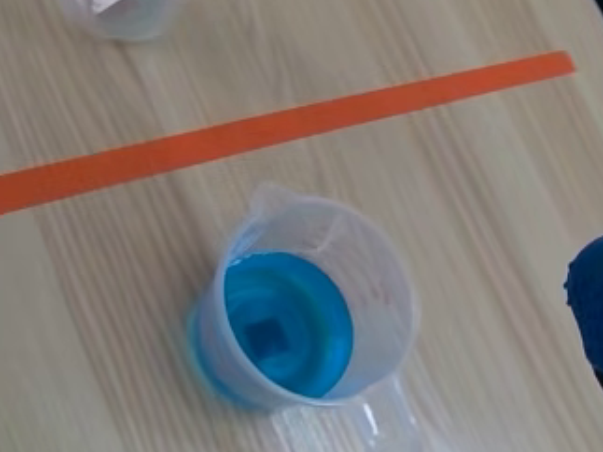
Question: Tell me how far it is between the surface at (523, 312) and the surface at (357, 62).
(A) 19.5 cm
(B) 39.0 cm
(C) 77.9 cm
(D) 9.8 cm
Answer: A

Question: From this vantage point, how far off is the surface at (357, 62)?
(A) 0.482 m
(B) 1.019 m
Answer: A

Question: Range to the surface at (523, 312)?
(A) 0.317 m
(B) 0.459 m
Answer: B

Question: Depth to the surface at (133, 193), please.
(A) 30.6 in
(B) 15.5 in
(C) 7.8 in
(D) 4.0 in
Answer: B

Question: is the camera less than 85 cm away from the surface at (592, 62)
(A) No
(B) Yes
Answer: B

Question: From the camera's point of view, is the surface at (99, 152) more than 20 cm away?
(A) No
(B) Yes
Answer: B

